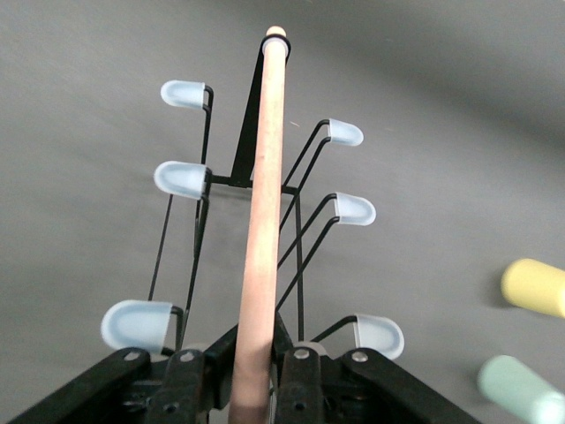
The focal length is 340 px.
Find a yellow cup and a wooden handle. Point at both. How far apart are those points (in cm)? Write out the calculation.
Yellow cup: pixel (532, 284), depth ≈ 48.2 cm
Wooden handle: pixel (252, 366), depth ≈ 12.0 cm
Gap across the image ≈ 36.6 cm
Depth gap = 48.2 - 12.0 = 36.2 cm
Straight-line distance = sqrt(gap across the image^2 + depth gap^2) = sqrt(36.6^2 + 36.2^2) = 51.5 cm
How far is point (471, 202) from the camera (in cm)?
49.9
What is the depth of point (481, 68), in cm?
48.4
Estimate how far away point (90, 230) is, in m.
0.392
